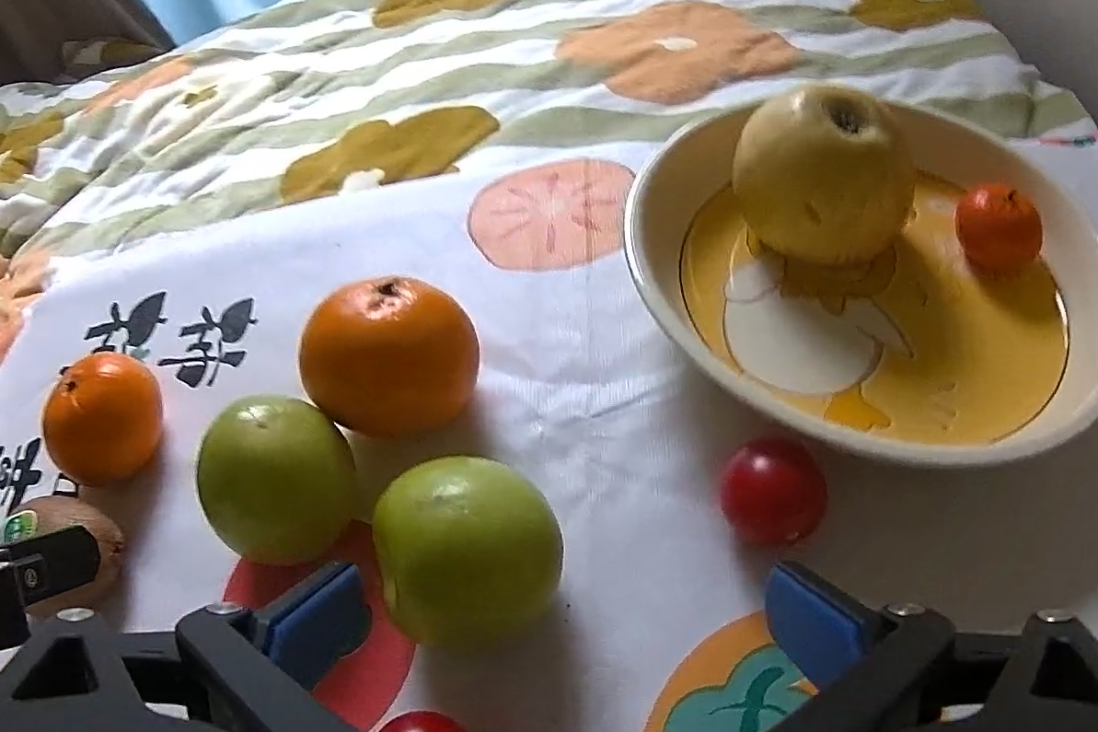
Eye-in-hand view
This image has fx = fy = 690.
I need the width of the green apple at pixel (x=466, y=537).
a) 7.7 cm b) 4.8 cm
b

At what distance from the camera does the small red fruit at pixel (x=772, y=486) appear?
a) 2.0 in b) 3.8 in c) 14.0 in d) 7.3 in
d

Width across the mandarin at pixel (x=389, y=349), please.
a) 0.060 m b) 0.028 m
a

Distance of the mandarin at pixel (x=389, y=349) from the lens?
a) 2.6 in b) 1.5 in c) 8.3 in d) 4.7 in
c

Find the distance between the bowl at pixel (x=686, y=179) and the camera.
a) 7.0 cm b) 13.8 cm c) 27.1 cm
c

